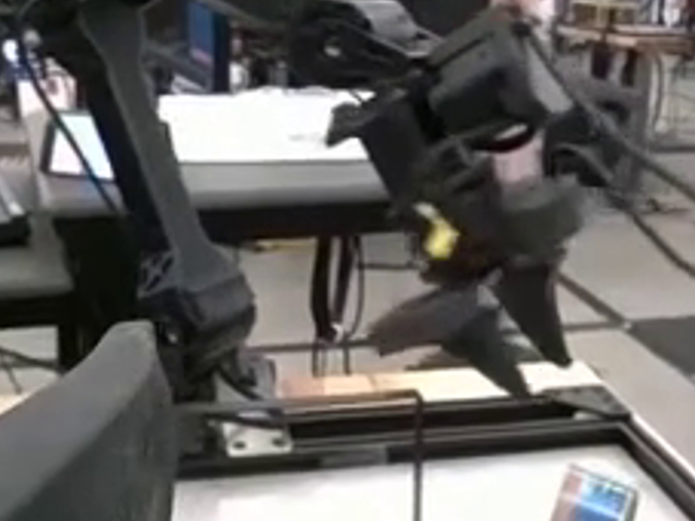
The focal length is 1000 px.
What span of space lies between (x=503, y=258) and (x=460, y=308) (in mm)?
52

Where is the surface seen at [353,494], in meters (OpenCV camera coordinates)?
(0.005, 0.178, 0.771)

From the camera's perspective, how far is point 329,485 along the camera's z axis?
0.785 meters

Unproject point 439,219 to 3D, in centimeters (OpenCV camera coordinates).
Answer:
(5.7, -2.6, 61.6)

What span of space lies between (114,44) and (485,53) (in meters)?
0.314

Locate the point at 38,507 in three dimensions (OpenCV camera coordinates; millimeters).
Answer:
(-22, 18, 72)

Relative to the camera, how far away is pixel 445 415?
2.879 feet

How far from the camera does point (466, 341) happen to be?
24.25 inches

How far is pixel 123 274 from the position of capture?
3.464 feet

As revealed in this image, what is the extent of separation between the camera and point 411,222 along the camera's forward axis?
62.7 centimetres

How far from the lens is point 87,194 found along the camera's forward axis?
1066 millimetres

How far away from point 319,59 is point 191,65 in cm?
50.4

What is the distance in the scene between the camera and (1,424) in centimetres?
8.2

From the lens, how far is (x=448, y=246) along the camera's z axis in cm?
61.4

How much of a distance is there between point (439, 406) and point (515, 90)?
15.41 inches

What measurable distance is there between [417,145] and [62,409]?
0.534 metres

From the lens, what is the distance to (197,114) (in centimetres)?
134.7
